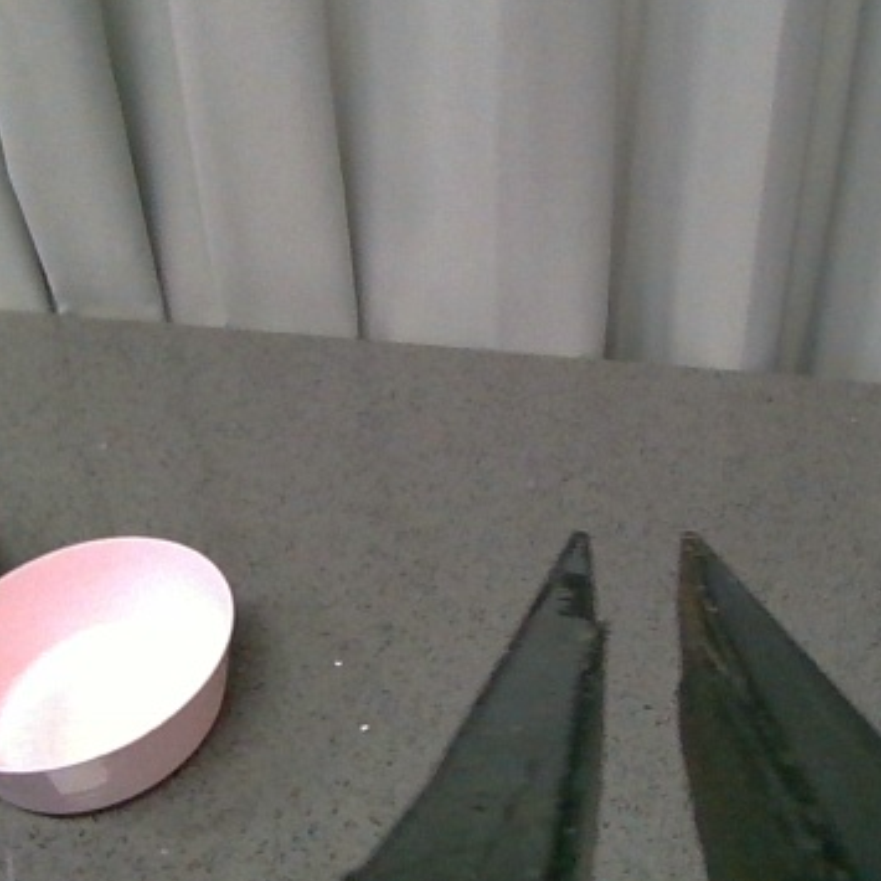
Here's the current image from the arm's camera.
[request] How far in front of the tool tip does the bowl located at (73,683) sit along the gripper's pointing direction, ignoring sideways offset? (Unit: inches) Reply in plain English.
[reply] The forward offset of the bowl from the gripper's fingertips along the tool axis is 8.7 in.
[request] teleop check: sideways distance from claw to the bowl? (Unit: inches) Reply in plain English.
[reply] Lining my fingers up with the bowl takes a sideways move of 8.3 in left.
[request] up or down, gripper frame, gripper line to the bowl, how far
(Unit: inches) Reply in plain English.
[reply] To line the gripper up with the bowl in its own frame, it must move 11.0 in down.
